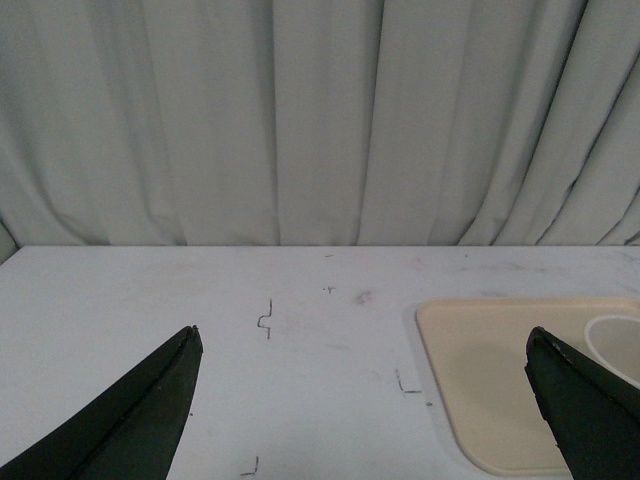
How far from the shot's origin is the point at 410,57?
45.2cm

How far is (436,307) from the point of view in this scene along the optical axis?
1.649 ft

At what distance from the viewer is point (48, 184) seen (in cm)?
55.3

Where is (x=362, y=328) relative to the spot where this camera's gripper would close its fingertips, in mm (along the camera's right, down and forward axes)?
(42, 76, 370)

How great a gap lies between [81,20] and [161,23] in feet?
0.279

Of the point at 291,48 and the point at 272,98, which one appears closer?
the point at 291,48

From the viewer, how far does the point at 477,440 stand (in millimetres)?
345

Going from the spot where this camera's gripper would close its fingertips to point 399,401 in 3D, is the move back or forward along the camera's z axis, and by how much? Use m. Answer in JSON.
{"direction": "forward", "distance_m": 0.280}

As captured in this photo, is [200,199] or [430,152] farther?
[200,199]

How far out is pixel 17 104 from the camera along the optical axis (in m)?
0.483

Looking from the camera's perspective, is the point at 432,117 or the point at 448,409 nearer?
the point at 448,409

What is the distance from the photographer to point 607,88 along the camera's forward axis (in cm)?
47.7

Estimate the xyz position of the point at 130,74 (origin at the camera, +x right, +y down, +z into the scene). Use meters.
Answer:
(-0.223, -0.202, 0.466)

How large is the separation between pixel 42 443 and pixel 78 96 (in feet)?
1.694

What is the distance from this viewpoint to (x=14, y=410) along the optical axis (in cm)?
37.1

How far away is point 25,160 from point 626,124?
0.781m

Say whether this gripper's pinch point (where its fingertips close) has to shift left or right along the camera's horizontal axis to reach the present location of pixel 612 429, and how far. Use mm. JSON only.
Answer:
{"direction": "right", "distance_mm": 46}

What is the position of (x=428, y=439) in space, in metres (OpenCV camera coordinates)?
(0.095, 0.170, 0.347)

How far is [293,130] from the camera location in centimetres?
50.0

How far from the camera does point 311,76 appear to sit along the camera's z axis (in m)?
0.462

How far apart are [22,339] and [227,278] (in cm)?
24.3

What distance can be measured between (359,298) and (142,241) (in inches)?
13.73

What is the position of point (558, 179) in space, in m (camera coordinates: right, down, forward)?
(0.331, -0.092, 0.548)

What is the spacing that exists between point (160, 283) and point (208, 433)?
254 mm

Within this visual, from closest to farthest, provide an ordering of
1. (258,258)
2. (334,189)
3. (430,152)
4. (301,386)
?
(301,386), (430,152), (334,189), (258,258)

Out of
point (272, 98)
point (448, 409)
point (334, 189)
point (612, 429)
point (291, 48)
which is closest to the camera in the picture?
point (612, 429)

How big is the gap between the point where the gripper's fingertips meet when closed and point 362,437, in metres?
0.290
